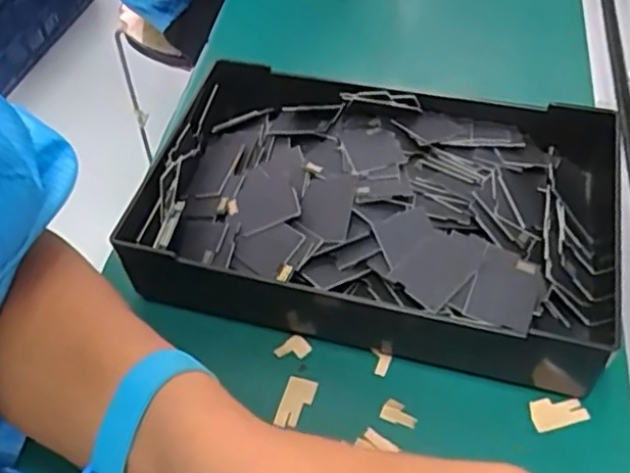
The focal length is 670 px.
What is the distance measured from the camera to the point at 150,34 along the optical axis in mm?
1031

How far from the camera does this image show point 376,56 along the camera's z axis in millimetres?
770

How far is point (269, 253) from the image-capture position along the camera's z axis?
358mm

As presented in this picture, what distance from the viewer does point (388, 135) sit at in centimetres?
39.9

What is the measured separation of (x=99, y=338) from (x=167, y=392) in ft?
0.184

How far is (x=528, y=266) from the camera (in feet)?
1.097

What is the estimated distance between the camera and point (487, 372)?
35.7 centimetres

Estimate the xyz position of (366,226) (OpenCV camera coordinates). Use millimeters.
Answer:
(27, -6, 353)

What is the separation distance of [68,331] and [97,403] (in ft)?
0.123

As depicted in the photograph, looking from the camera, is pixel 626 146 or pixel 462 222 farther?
pixel 626 146

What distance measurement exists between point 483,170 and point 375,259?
87 mm

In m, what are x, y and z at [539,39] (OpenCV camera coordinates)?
(0.229, -0.202, 0.681)

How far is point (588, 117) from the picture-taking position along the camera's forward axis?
0.394m

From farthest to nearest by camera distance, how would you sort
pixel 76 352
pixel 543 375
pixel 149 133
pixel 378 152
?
pixel 149 133 > pixel 378 152 > pixel 543 375 > pixel 76 352

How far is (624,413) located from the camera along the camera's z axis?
1.116 ft

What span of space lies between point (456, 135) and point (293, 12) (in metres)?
0.479

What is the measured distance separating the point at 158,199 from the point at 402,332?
157 millimetres

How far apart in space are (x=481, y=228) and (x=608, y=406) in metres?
0.106

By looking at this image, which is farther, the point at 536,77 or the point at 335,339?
the point at 536,77

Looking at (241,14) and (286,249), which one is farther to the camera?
(241,14)

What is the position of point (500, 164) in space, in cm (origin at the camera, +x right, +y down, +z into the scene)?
(10.6, -4.1, 38.4)

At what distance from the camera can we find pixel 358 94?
0.401 meters

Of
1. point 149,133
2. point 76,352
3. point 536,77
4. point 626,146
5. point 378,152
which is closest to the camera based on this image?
point 76,352
